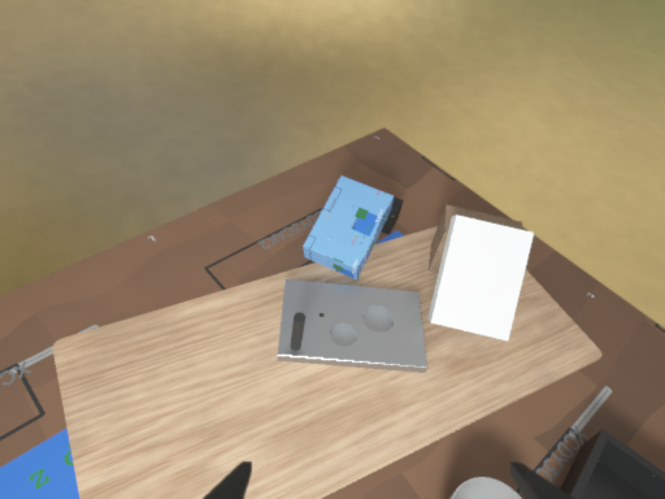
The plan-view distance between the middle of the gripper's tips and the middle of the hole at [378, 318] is 23.8 centimetres.
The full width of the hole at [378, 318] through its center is 3.0 centimetres.
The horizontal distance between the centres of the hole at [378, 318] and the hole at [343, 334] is 3.9 centimetres.
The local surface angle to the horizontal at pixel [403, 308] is 0°.
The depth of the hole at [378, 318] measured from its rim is 0.7 centimetres.
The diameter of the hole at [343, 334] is 2.5 centimetres.
